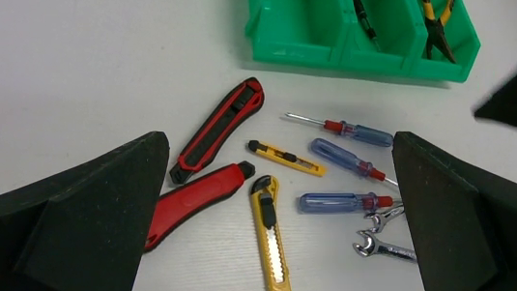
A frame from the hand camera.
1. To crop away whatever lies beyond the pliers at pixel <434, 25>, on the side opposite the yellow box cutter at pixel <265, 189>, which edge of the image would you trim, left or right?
right
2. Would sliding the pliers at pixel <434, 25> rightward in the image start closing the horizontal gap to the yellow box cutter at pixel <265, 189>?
no
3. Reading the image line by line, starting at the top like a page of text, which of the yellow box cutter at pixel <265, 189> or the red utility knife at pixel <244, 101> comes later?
the yellow box cutter
